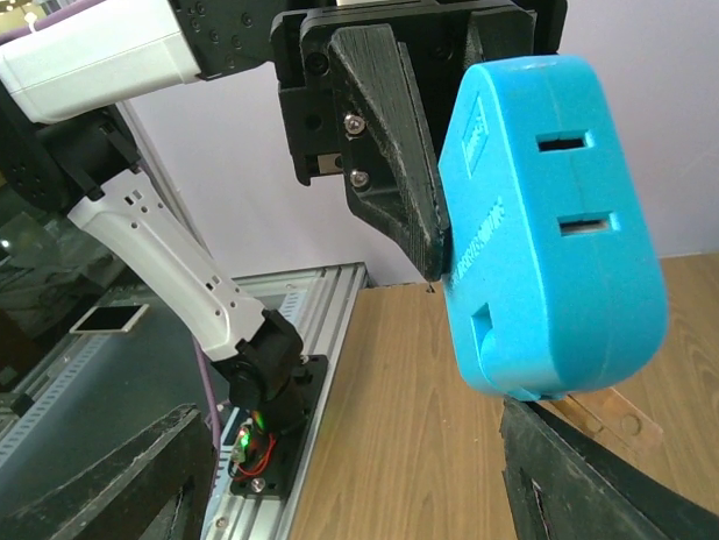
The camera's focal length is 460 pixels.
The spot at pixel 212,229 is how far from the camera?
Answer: 0.812m.
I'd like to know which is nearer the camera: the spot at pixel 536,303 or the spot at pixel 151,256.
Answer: The spot at pixel 536,303.
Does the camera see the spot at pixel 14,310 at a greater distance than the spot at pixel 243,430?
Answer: Yes.
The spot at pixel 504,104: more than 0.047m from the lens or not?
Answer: Yes.
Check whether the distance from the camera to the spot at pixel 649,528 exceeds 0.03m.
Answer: Yes.
